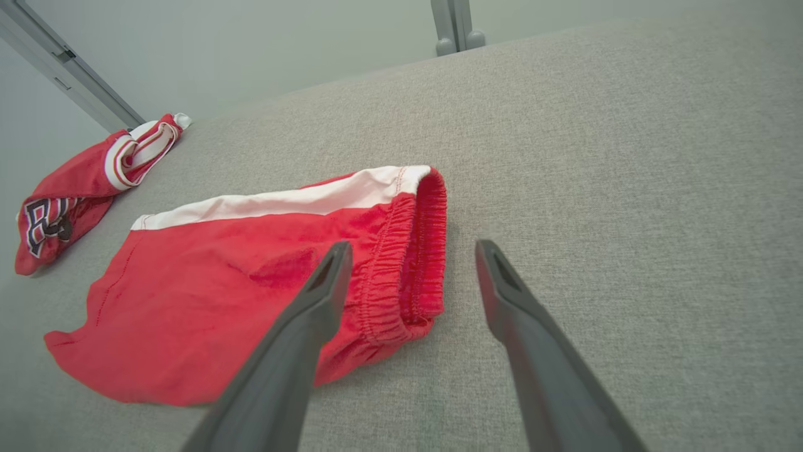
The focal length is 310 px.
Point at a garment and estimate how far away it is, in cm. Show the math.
Position in the image: (65, 208)
Endpoints: (72, 158), (110, 204)
Size in pixels = √((110 − 72)² + (204 − 158)²) = 60 px
Actual size ≈ 6.8 cm
Distance from the camera = focal length × actual size / size in pixels = 310 × 6.8 / 60 = 35.1 cm
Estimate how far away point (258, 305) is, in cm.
20.3
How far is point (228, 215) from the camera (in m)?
0.264
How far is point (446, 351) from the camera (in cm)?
17.0
